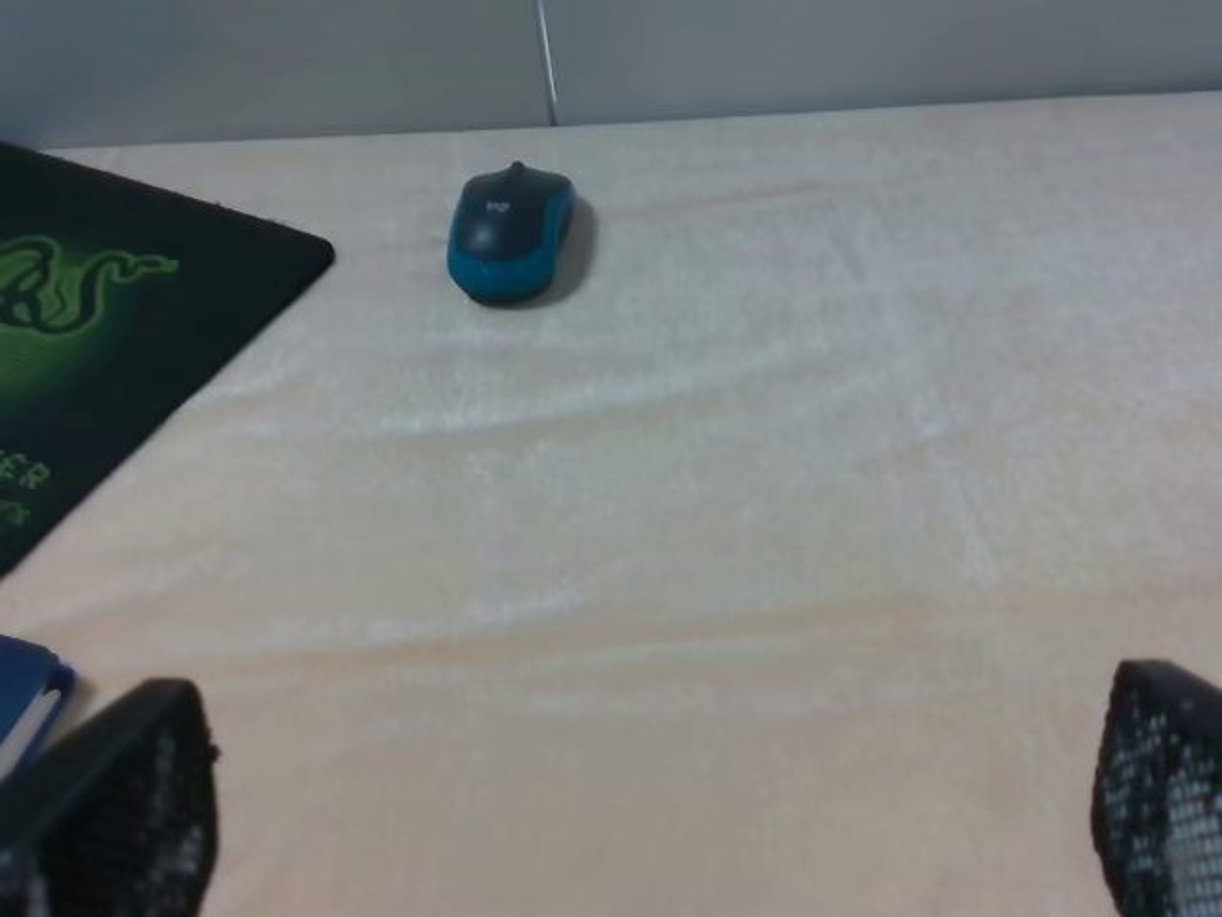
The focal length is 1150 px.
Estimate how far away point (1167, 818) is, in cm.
10.7
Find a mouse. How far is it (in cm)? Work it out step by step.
Location: (516, 211)
Opposite edges: (452, 218), (559, 250)
Size in pixels = √((559 − 452)² + (250 − 218)²) = 112 px
True size ≈ 5.4 cm
Depth = focal length × true size / size in pixels = 1150 × 5.4 / 112 = 55.4 cm
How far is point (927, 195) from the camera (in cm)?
59.6
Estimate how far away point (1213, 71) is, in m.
0.647
